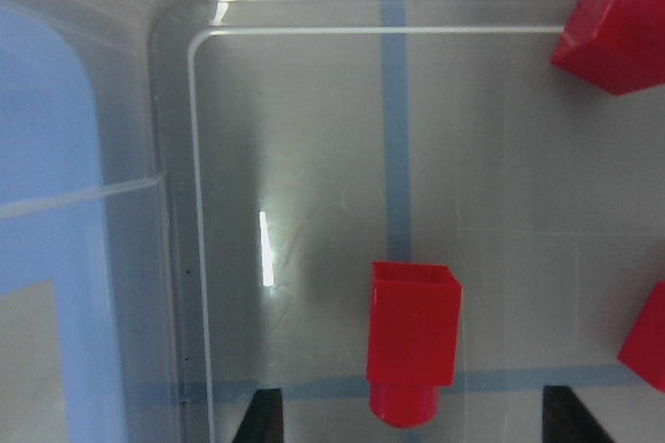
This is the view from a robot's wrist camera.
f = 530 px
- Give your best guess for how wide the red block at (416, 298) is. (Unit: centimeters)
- 3.0 centimeters.
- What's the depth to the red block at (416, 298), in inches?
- 7.3 inches.
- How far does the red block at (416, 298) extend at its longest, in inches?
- 2.4 inches.
